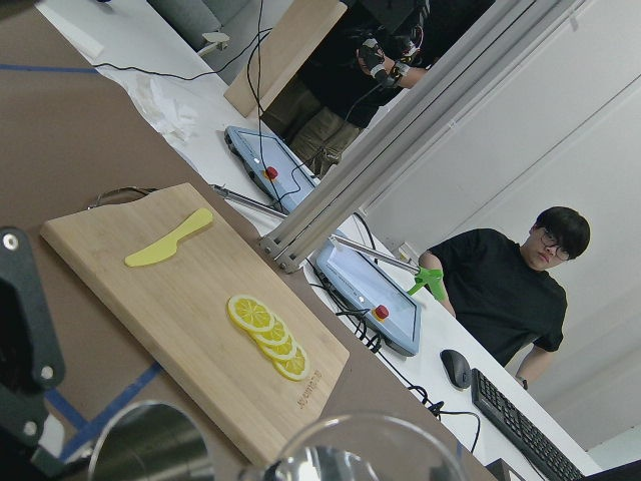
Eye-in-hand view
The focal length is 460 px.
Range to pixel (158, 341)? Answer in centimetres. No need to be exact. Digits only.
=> 43
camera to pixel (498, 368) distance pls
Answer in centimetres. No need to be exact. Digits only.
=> 137
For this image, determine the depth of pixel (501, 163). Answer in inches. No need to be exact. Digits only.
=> 94
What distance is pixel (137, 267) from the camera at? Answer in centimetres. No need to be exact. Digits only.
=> 47
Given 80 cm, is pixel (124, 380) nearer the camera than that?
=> yes
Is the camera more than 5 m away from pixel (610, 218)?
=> no
